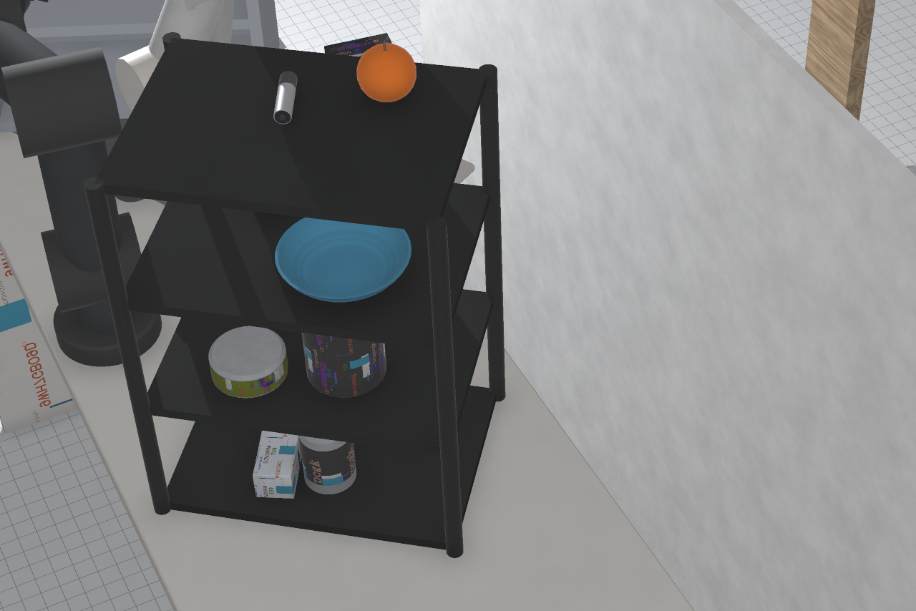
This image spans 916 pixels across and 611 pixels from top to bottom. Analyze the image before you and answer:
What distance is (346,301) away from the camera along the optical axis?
1986mm

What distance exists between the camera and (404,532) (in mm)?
2204

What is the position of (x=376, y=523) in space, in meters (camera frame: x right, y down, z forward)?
(-0.093, 0.246, 2.215)

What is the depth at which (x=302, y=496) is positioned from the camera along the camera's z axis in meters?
2.247

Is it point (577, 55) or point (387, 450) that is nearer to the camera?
point (387, 450)

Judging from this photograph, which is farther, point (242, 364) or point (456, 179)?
point (456, 179)

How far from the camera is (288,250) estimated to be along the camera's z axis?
2.047m

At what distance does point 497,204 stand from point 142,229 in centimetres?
65.6

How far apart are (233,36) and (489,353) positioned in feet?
2.703

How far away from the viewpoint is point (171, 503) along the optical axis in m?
2.247

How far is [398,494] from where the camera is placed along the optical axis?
2.244m

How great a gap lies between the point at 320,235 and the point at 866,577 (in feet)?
2.795

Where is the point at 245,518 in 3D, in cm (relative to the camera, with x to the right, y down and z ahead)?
(-24.2, 24.3, 223.7)

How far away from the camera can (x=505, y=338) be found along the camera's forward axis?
3.419 m

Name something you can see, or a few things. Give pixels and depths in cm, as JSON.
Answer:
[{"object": "bowl", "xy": [341, 258], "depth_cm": 205.9}, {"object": "can", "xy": [248, 361], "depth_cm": 213.4}]

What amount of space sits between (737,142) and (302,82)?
23.74 inches

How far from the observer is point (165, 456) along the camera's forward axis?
7.597 ft
